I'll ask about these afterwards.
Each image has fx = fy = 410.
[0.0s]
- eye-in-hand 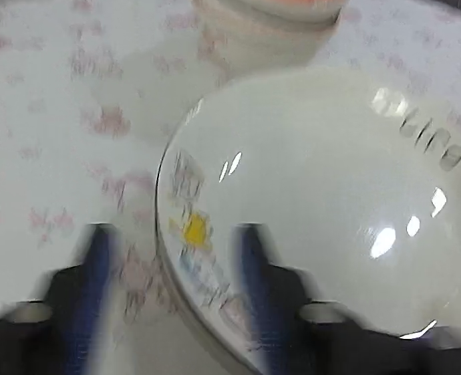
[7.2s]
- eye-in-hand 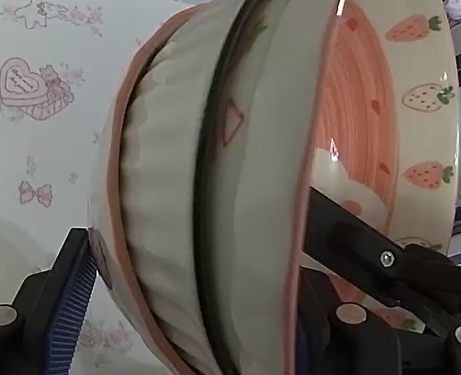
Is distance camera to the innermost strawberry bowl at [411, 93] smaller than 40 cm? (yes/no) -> yes
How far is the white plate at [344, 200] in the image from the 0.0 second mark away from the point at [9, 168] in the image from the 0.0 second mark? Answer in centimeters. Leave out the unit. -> 21.3
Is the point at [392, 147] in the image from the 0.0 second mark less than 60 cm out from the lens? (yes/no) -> yes
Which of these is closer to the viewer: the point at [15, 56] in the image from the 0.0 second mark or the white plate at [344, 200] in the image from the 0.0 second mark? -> white plate at [344, 200] in the image from the 0.0 second mark
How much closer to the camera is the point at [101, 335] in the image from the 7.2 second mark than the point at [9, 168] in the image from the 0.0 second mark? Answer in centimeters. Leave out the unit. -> 4.1
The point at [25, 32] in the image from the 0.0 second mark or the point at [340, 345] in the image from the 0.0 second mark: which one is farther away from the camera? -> point at [25, 32] in the image from the 0.0 second mark
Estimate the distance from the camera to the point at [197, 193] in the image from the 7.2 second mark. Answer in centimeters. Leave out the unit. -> 7.6
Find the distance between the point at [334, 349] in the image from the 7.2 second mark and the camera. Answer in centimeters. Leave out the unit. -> 7.9
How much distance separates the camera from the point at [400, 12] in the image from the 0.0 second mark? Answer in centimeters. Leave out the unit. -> 48.2
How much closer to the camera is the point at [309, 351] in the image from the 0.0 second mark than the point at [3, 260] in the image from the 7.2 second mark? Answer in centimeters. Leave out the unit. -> 9.3
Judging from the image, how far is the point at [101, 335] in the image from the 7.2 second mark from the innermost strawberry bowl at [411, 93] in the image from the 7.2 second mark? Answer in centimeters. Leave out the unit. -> 18.6
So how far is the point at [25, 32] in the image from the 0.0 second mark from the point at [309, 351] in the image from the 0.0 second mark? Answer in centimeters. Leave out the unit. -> 38.1
